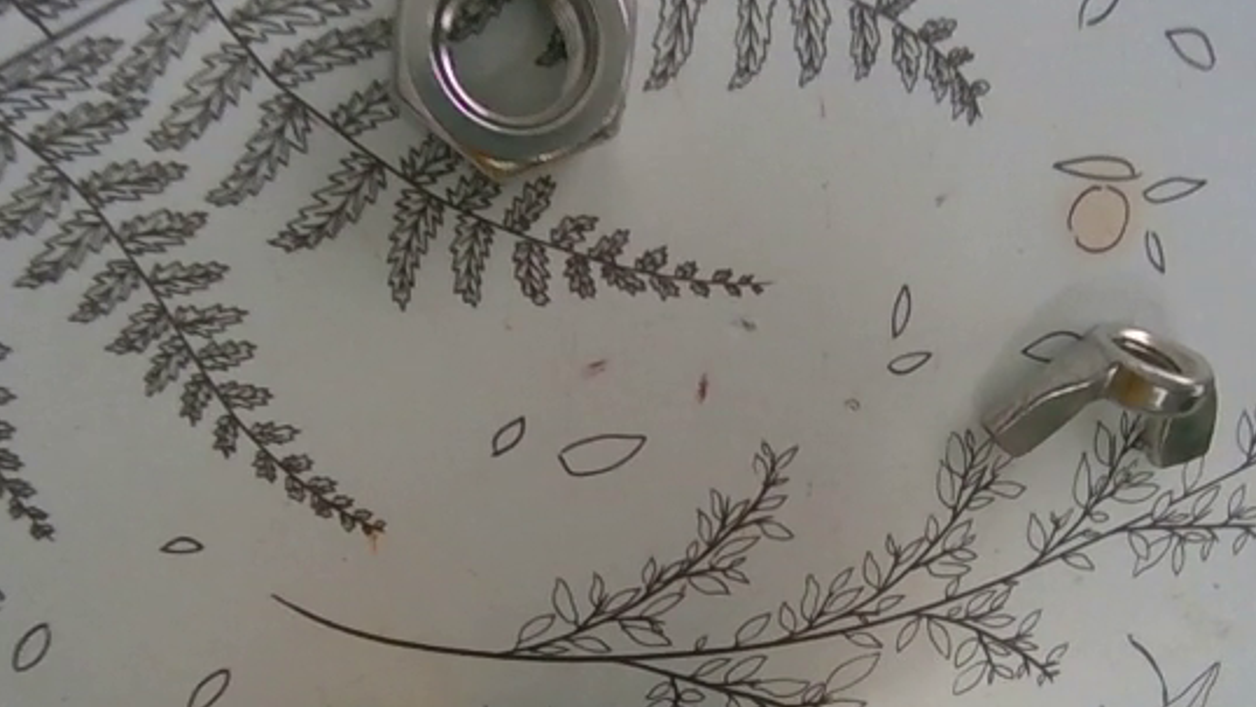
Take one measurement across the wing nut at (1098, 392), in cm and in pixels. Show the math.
Actual size ≈ 2.1 cm
Opposite edges: (1004, 386), (1214, 400)
Apparent size = √((1214 − 1004)² + (400 − 386)²) = 210 px
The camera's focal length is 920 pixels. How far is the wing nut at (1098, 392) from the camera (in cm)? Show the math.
Depth = focal length × actual size ÷ apparent size = 920 × 2.1 ÷ 210 = 9.2 cm
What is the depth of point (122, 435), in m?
0.080
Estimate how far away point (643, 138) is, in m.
0.084
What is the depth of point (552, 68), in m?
0.080
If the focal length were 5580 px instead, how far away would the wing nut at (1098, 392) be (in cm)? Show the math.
Depth = focal length × actual size ÷ apparent size = 5580 × 2.1 ÷ 210 = 55.8 cm
